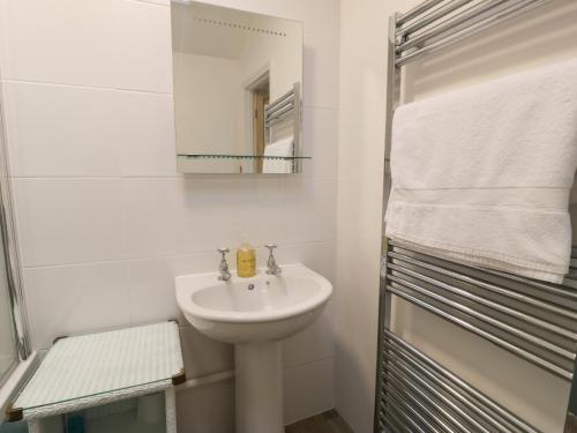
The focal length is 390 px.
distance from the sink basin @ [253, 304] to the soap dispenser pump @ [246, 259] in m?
0.17 m.
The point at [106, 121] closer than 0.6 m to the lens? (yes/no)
No.
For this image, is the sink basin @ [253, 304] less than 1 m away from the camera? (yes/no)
No.
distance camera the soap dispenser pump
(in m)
1.46 m.
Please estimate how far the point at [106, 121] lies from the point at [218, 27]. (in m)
0.52 m.
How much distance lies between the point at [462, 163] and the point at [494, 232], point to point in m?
0.19 m.
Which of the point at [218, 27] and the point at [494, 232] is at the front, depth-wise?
The point at [494, 232].
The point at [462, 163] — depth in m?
1.00 m.
